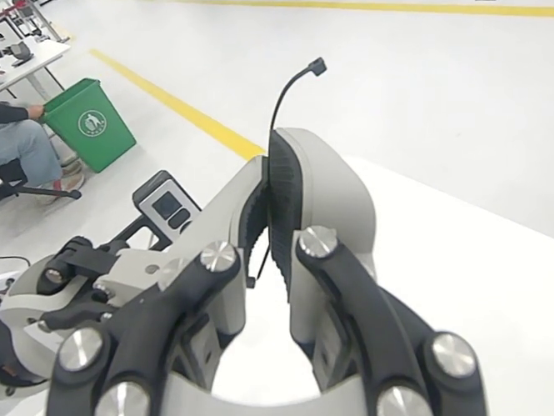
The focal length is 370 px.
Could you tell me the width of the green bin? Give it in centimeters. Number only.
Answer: 33
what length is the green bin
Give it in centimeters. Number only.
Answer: 50
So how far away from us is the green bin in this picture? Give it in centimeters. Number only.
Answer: 214
